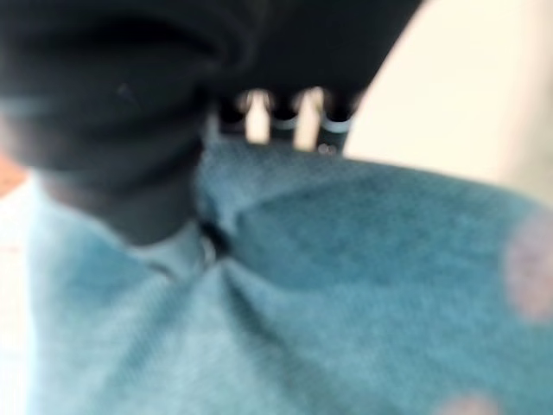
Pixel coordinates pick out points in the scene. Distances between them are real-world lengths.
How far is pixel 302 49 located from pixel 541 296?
0.378 feet

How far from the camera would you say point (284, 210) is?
10.4 cm

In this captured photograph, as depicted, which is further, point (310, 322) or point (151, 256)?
point (310, 322)

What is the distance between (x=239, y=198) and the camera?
10.6 cm

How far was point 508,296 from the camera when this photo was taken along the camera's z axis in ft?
0.320

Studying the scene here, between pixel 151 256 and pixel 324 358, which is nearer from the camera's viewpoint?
pixel 151 256

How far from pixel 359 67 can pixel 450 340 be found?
0.325 feet

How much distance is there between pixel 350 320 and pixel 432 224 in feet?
0.152

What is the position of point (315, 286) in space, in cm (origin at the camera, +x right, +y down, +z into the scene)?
(2.1, 2.6, 10.7)

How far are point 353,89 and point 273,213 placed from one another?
49 millimetres

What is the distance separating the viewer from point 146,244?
0.079 m

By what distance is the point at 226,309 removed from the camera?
0.110m

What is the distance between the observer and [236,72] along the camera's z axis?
6.3cm

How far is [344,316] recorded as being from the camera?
0.105 metres

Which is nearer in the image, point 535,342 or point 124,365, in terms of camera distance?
point 535,342

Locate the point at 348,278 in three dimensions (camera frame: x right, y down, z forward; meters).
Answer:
(0.033, 0.022, 0.105)

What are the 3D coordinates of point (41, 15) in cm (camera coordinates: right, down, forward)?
(-2.7, -2.5, 3.3)

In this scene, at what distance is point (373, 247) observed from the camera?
101mm

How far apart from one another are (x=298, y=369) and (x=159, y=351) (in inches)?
2.25

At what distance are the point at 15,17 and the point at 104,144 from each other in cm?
2.1

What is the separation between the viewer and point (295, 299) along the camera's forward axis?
10.9cm
